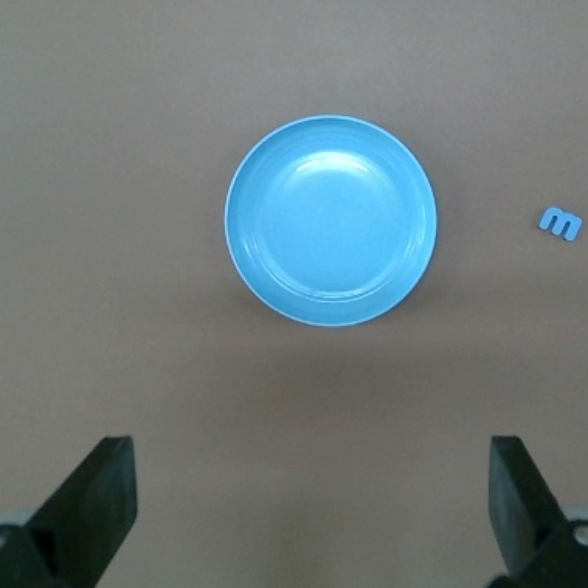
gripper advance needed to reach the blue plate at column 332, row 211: 416 mm
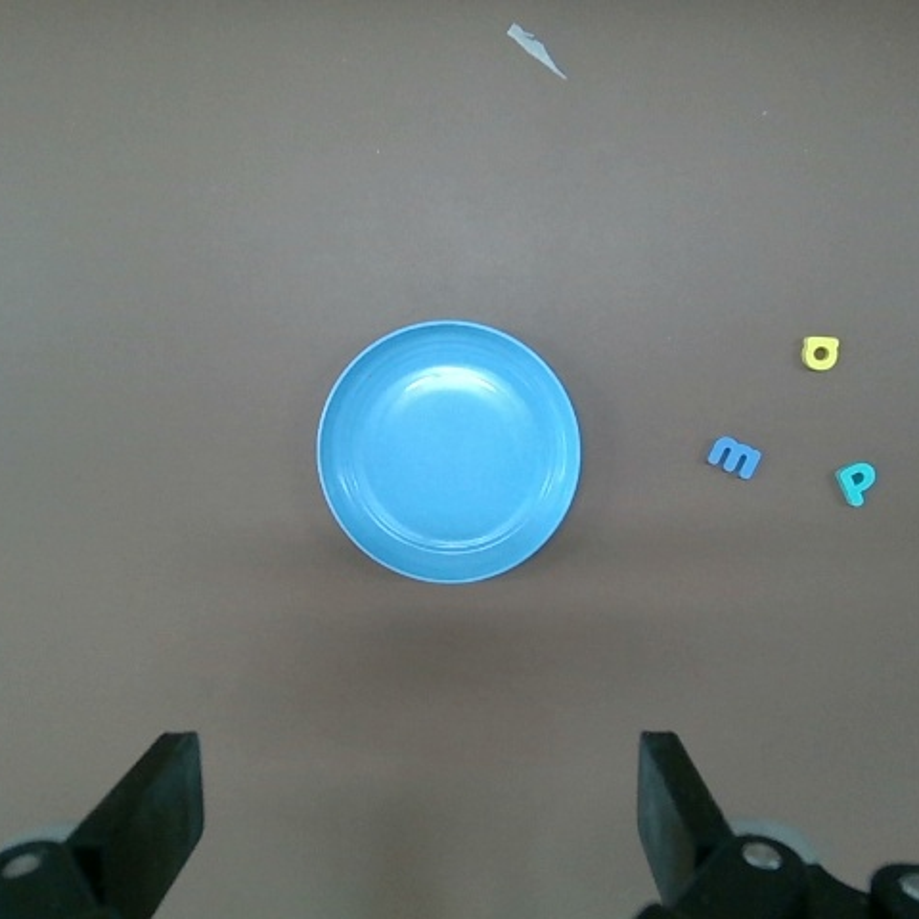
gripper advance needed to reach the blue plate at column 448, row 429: 413 mm
